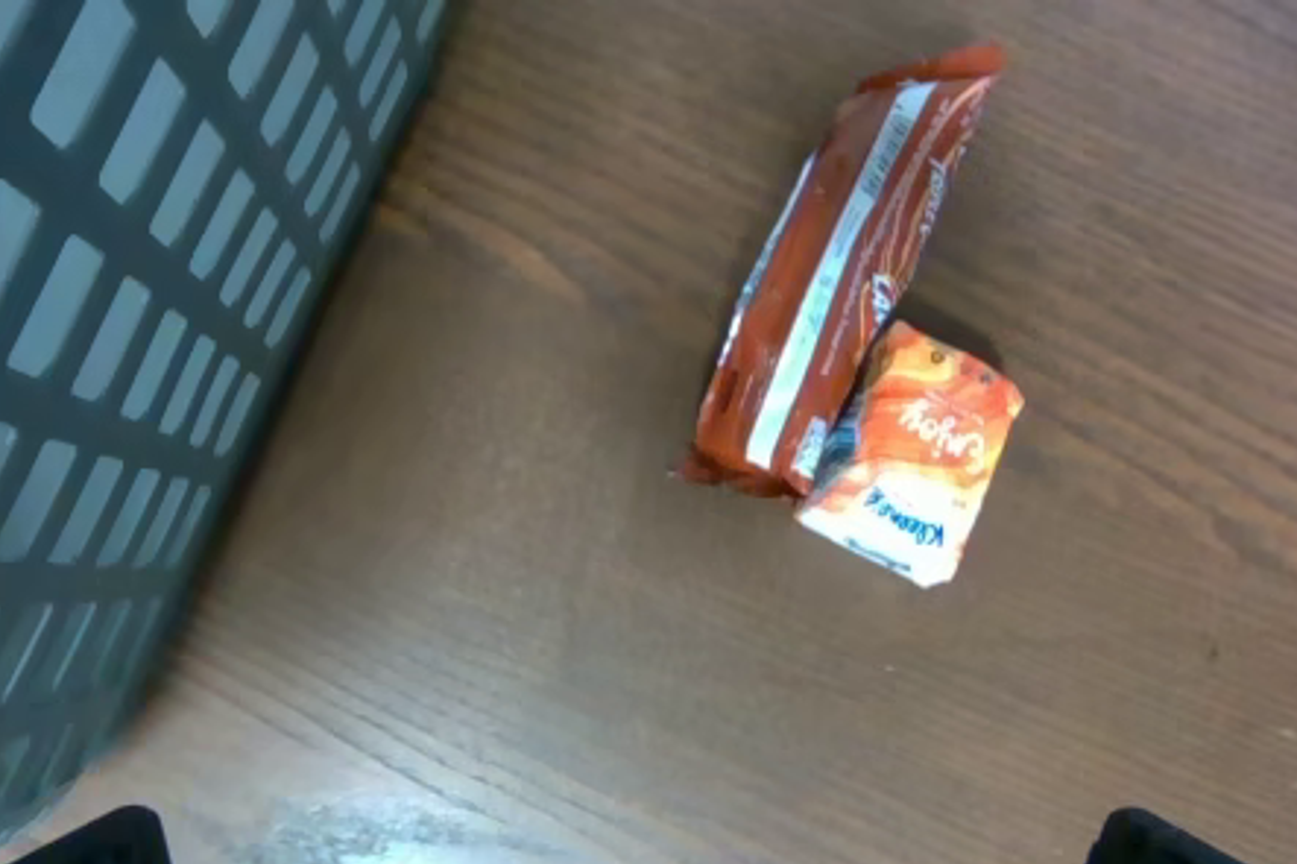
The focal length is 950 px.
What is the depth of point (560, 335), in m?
0.342
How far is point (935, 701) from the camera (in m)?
0.332
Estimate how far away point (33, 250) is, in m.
0.158
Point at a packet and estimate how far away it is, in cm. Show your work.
Pixel: (838, 259)
Endpoints: (730, 482), (935, 61)
Size in pixels = √((935 - 730)² + (482 - 61)²) = 468 px
True size ≈ 16.5 cm
Depth = focal length · true size / size in pixels = 950 · 16.5 / 468 = 33.5 cm
